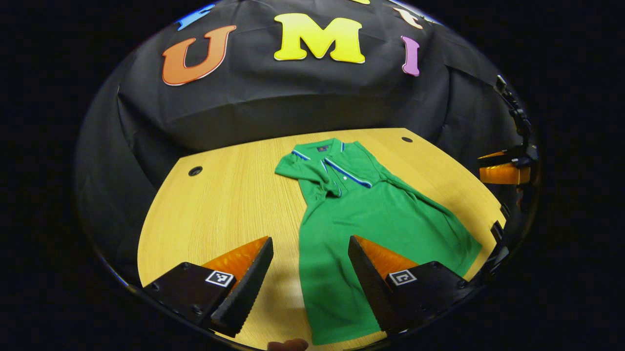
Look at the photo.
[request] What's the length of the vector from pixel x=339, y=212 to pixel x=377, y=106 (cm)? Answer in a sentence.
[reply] The distance separating pixel x=339, y=212 and pixel x=377, y=106 is roughly 56.2 cm.
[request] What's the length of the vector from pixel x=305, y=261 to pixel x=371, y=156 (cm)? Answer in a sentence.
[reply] The distance separating pixel x=305, y=261 and pixel x=371, y=156 is roughly 35.2 cm.
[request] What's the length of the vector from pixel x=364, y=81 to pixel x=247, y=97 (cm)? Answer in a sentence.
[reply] The distance separating pixel x=364, y=81 and pixel x=247, y=97 is roughly 43.9 cm.
